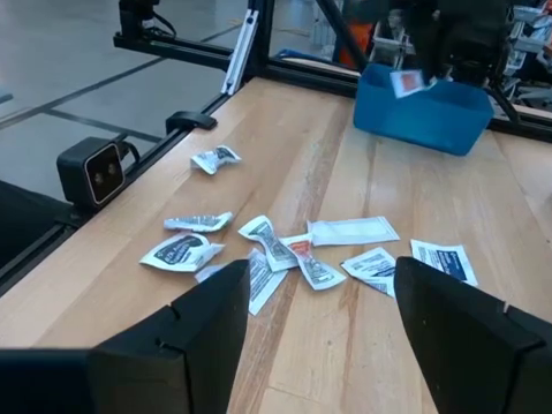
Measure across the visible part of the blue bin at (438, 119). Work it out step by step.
True size ≈ 17.6 cm
Opposite edges: (357, 92), (486, 126)
Size in the image = √((486 - 357)² + (126 - 92)²) = 133 px
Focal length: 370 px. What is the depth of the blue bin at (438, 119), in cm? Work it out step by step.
Distance = focal length × true size / size in the image = 370 × 17.6 / 133 = 49.0 cm
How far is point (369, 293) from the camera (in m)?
0.294
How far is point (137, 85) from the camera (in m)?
2.626
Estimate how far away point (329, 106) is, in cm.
60.7
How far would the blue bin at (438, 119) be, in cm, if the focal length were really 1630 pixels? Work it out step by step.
Distance = focal length × true size / size in the image = 1630 × 17.6 / 133 = 215.7 cm
